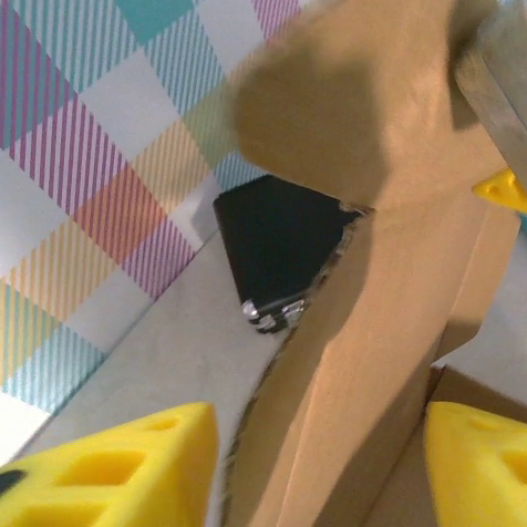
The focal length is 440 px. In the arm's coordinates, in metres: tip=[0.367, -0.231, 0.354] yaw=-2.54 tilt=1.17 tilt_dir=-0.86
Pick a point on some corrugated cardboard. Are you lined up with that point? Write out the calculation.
Corrugated cardboard: at (349, 111)
Where the gripper would land if it went straight down: below the image
Error right in the image: about 0.017 m
Error up in the image: about 0.034 m
Image right, in the arm's axes = (cos(yaw), sin(yaw)) = (cos(-2.54), sin(-2.54)) = (-0.824, -0.566)
Image up, in the arm's axes = (-sin(yaw), cos(yaw)) = (0.566, -0.824)
Move = error right * image right + error up * image up = 0.017 * (-0.824, -0.566) + 0.034 * (0.566, -0.824) = (0.005, -0.038) m
Goal = tip + move = (0.367, -0.231) + (0.005, -0.038) = (0.372, -0.269) m
Length of the move = sqrt(0.005^2 + (-0.038)^2) = 0.038 m
Lined up (within 0.02 m)? 0.038 >= 0.02, so no
